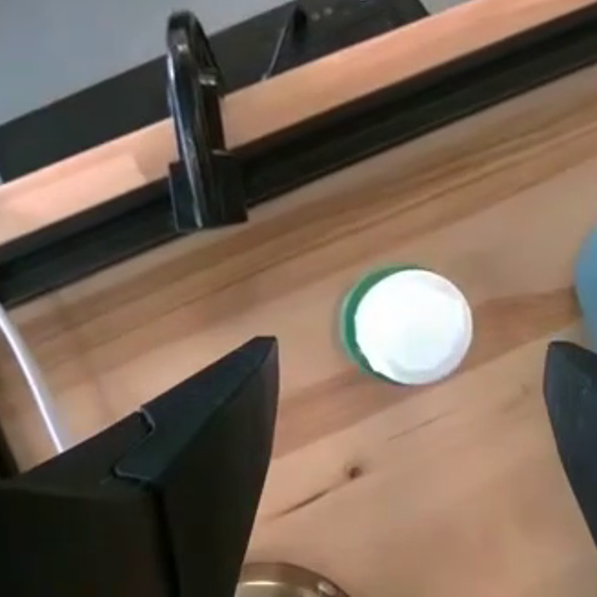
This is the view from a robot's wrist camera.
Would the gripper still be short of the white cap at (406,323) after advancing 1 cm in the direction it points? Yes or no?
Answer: Yes
